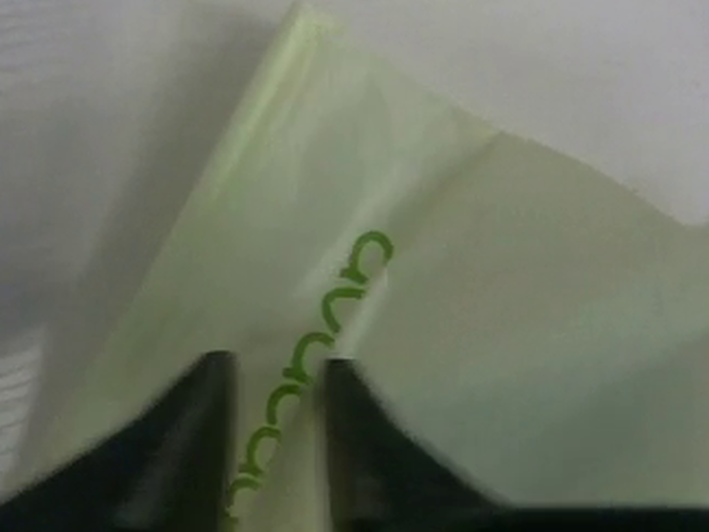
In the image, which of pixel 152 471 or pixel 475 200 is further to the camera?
pixel 475 200

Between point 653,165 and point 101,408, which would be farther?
point 653,165

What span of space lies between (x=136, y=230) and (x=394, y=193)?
0.178ft

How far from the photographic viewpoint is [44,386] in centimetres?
16.8

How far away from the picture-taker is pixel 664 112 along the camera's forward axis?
26.2cm

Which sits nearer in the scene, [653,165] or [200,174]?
[200,174]

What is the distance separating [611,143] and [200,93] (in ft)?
0.430

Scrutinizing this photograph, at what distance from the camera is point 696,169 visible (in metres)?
0.278

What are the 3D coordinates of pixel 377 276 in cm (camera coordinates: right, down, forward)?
(0.5, 0.2, 18.1)

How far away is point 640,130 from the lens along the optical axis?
0.258 metres

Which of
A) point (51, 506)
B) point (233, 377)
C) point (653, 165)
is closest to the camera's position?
point (51, 506)

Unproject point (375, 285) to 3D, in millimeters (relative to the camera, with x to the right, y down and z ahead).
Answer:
(4, 4, 180)

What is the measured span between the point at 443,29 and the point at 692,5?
0.318 ft

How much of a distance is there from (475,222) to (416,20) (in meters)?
0.050

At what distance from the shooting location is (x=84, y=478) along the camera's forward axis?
89mm

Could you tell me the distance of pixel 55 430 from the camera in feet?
0.538

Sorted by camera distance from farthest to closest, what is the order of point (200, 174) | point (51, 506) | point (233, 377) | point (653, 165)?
point (653, 165) → point (200, 174) → point (233, 377) → point (51, 506)

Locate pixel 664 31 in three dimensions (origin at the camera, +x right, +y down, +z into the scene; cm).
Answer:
(9.0, -6.8, 25.5)

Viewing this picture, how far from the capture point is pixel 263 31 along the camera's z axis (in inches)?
7.10

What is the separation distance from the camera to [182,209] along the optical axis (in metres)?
0.177

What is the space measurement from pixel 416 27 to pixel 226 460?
0.111 metres

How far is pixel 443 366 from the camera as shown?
0.191 metres

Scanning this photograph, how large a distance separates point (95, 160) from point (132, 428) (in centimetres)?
7.6
